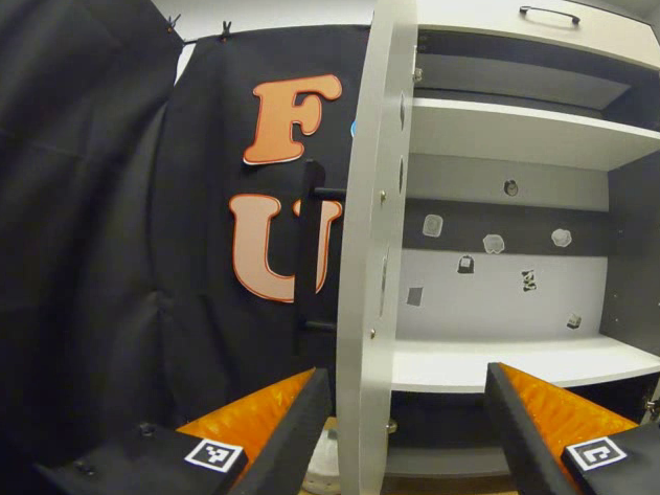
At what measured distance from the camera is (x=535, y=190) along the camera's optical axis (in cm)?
66.6

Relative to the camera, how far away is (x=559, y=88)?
558 mm

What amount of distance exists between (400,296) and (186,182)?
0.784m

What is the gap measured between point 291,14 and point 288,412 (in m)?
1.510

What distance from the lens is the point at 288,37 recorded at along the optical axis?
1.008m

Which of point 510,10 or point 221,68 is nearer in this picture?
point 510,10

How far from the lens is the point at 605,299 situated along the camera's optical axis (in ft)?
1.975

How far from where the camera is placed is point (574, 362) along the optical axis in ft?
1.479

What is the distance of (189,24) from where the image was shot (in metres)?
1.181

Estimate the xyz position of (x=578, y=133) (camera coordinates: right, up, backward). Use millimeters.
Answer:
(444, 232, -449)

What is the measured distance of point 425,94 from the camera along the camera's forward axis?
72.4 cm

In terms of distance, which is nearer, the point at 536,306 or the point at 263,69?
the point at 536,306

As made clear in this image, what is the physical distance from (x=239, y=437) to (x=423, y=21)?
686 millimetres

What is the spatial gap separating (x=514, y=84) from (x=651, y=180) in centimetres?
40.8

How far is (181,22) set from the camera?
119.1 cm

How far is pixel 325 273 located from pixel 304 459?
849mm

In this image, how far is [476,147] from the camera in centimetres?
63.4

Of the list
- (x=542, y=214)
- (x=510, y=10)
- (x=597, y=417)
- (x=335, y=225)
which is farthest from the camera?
(x=335, y=225)

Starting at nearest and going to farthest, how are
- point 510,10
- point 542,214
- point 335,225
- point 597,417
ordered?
point 597,417 < point 510,10 < point 542,214 < point 335,225

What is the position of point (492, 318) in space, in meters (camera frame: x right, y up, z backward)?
(0.374, -0.202, -0.712)

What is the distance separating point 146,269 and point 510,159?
113.5 centimetres

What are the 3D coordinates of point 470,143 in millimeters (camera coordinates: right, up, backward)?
(286, 245, -620)

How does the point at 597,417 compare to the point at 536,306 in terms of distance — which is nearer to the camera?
the point at 597,417
